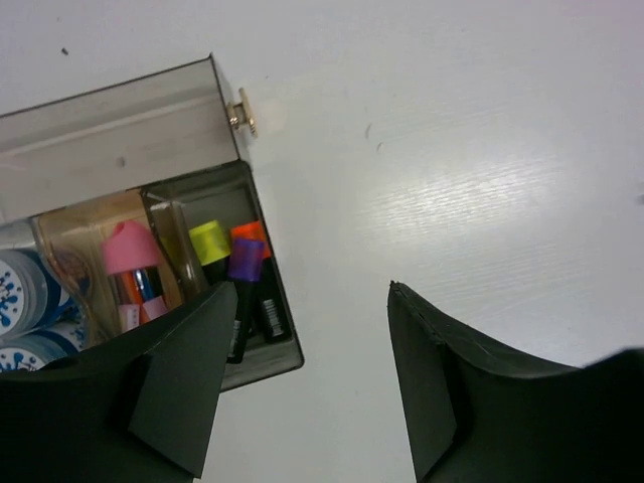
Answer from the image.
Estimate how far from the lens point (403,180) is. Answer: 35.3 centimetres.
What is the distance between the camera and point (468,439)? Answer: 7.0 centimetres.
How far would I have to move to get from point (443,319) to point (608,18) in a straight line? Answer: 40.3 centimetres.
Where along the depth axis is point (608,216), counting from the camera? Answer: 36.0 centimetres.
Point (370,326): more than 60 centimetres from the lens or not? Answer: No.
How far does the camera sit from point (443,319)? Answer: 10.3 centimetres.
